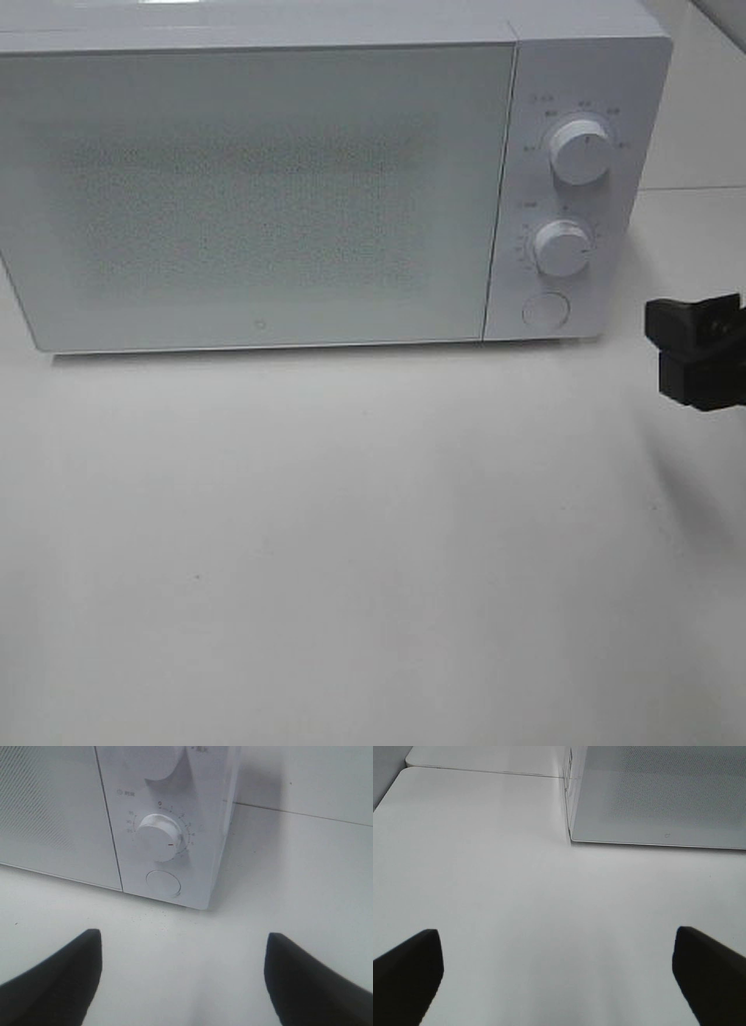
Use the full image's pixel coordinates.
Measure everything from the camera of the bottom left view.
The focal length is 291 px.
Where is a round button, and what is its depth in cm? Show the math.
Pixel: (164, 884)
Opposite edges: (146, 882), (180, 885)
Span in the image = sqrt((180 - 146)^2 + (885 - 882)^2) = 34 px
Actual span ≈ 3.4 cm
Depth = focal length * actual span / span in the image = 291 * 3.4 / 34 = 29.1 cm
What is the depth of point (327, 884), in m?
0.36
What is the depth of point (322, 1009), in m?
0.08
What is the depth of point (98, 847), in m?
0.27
